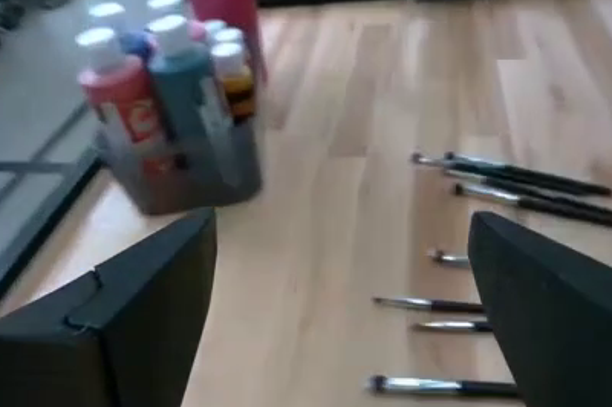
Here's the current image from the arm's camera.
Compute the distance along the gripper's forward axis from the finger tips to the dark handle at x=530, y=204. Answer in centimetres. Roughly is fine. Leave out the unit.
26
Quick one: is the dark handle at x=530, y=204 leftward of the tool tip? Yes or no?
No.
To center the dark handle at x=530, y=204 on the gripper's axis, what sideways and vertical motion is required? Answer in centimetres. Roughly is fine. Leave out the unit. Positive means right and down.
[17, 11]
